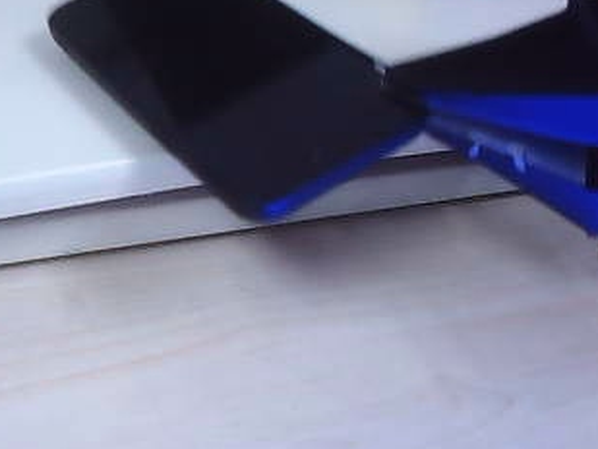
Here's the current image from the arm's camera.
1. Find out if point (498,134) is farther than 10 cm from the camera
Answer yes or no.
Yes.
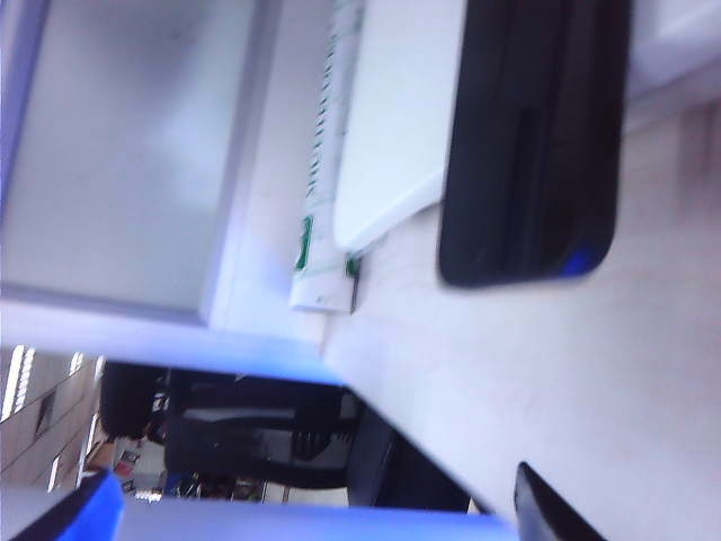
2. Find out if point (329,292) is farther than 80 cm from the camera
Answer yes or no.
No.
